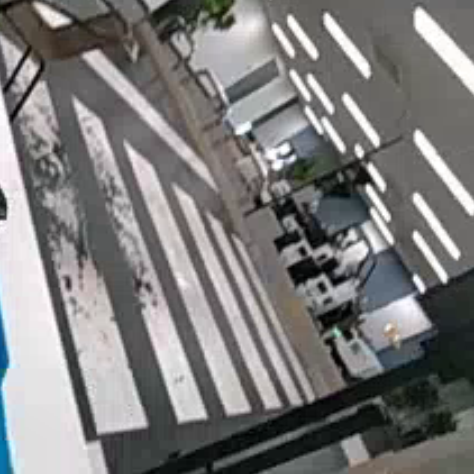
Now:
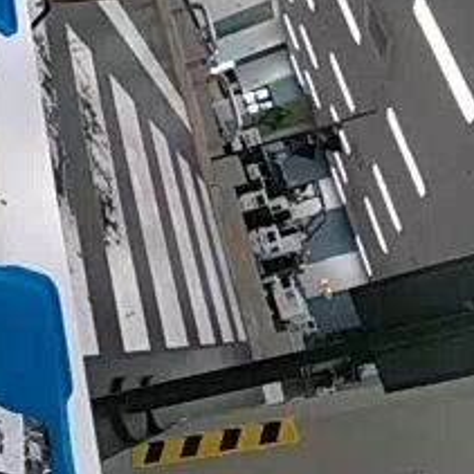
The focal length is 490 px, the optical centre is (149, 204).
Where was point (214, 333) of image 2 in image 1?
[279, 396]
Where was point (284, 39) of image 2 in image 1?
[294, 93]
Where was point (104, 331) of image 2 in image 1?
[151, 400]
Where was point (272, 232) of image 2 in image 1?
[322, 282]
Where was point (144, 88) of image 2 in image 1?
[165, 157]
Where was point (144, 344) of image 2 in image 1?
[200, 413]
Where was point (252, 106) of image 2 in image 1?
[276, 163]
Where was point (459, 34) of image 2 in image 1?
[470, 40]
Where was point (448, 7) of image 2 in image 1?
[451, 17]
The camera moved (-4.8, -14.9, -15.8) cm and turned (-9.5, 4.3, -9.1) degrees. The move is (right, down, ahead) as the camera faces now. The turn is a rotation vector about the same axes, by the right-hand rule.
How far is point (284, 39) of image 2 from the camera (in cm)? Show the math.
Match in image 1: (294, 93)
Lens distortion: small
With the camera's turn undone = (294, 93) rotated by (9.5, -4.3, 9.1) degrees = (283, 30)
Disparity in y = 30 - 39 = -9 px, too small to triangulate
Depth: about 755.6 cm
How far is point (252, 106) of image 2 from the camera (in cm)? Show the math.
Match in image 1: (276, 163)
Lens distortion: small
With the camera's turn undone = (276, 163) rotated by (9.5, -4.3, 9.1) degrees = (251, 99)
Disparity in y = 99 - 106 = -7 px, too small to triangulate
Depth: about 772.2 cm
